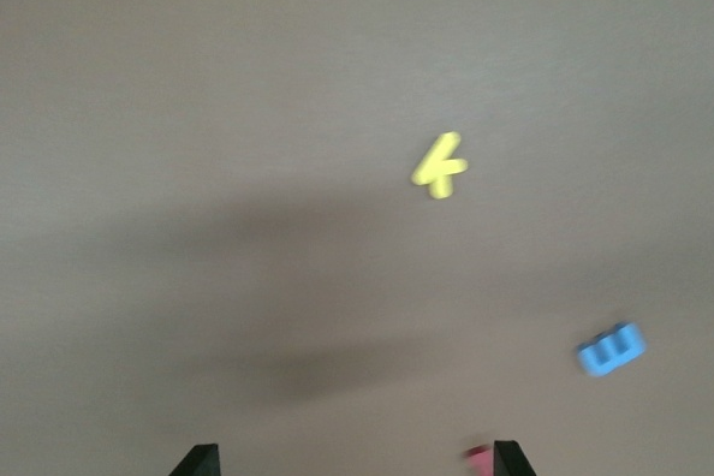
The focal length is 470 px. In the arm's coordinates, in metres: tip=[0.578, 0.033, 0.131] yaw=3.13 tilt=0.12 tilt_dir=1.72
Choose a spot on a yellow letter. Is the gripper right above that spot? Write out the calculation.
Yellow letter: pixel (438, 168)
Where the gripper would land: (363, 327)
Gap right in the image ~ 0.045 m
Gap up in the image ~ 0.098 m
Image right, in the arm's axes = (cos(yaw), sin(yaw)) = (cos(3.13), sin(3.13)) = (-1.000, 0.012)
Image up, in the arm's axes = (-sin(yaw), cos(yaw)) = (-0.012, -1.000)
Move = gap right * image right + gap up * image up = 0.045 * (-1.000, 0.012) + 0.098 * (-0.012, -1.000) = (-0.046, -0.097) m
Target = tip + move = (0.578, 0.033) + (-0.046, -0.097) = (0.532, -0.064) m
Length of the move = sqrt((-0.046)**2 + (-0.097)**2) = 0.107 m
Lined up (within 0.02 m)? 0.107 >= 0.02, so no
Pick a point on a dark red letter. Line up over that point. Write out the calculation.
Dark red letter: pixel (482, 466)
Where the gripper would land: (363, 327)
Gap right in the image ~ 0.079 m
Gap up in the image ~ -0.102 m
Image right, in the arm's axes = (cos(yaw), sin(yaw)) = (cos(3.13), sin(3.13)) = (-1.000, 0.012)
Image up, in the arm's axes = (-sin(yaw), cos(yaw)) = (-0.012, -1.000)
Move = gap right * image right + gap up * image up = 0.079 * (-1.000, 0.012) + (-0.102) * (-0.012, -1.000) = (-0.078, 0.103) m
Target = tip + move = (0.578, 0.033) + (-0.078, 0.103) = (0.500, 0.136) m
Length of the move = sqrt((-0.078)**2 + 0.103**2) = 0.129 m
Lined up before moving (within 0.02 m)? 0.129 >= 0.02, so no
